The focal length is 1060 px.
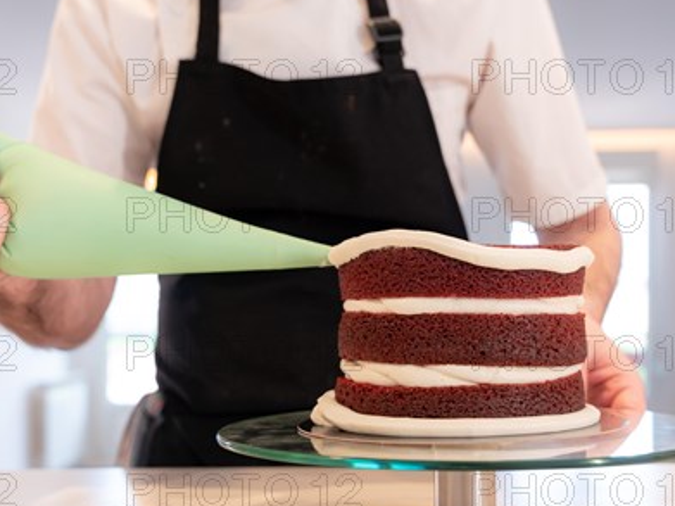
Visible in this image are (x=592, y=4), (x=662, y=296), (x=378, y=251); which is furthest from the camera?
(x=662, y=296)

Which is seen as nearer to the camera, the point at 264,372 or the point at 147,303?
the point at 264,372

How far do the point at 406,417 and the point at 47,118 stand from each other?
2.65ft

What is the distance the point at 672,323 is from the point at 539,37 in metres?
4.97

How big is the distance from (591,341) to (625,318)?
14.9ft

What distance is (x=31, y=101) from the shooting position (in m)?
5.19

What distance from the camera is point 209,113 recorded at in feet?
4.45

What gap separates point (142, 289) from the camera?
20.6 feet

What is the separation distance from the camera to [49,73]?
144cm

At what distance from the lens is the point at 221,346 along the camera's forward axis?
4.39ft

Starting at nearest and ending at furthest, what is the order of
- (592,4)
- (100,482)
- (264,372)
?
(100,482) → (264,372) → (592,4)

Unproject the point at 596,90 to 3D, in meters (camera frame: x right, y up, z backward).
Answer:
(1.12, 0.70, -4.64)

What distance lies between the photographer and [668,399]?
6037mm

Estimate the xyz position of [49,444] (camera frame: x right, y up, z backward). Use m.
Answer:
(-1.67, -1.11, -6.07)

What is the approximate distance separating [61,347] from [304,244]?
67 cm

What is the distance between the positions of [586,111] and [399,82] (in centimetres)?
398

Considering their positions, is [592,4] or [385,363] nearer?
[385,363]

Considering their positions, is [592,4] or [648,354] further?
[648,354]

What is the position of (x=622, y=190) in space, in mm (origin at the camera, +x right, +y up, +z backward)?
(1589, 347, -5986)

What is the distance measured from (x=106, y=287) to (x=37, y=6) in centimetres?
232

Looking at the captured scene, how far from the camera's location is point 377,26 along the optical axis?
1360 millimetres

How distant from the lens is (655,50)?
12.8 ft

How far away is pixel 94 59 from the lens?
142 cm
